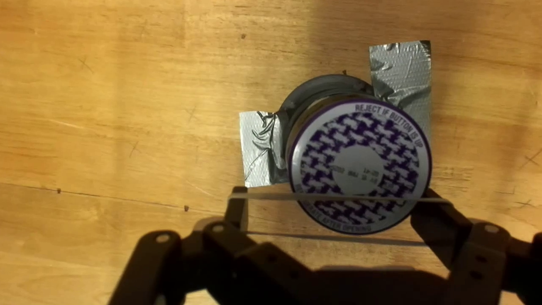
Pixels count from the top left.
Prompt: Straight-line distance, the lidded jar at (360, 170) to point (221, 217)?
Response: 0.192 m.

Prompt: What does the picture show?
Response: A black gripper is over a jar with a purple and white lid, with silver tape beside it on a wooden surface.

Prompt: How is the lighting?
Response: Warm and fairly bright, with soft shadows

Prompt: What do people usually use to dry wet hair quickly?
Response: A hair dryer

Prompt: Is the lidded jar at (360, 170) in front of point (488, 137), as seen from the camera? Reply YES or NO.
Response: YES.

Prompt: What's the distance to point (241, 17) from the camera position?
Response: 0.268 m.

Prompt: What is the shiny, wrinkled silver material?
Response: Silver tape, like duct tape

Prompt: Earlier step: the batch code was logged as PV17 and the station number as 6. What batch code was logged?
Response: The batch code was logged as PV17.

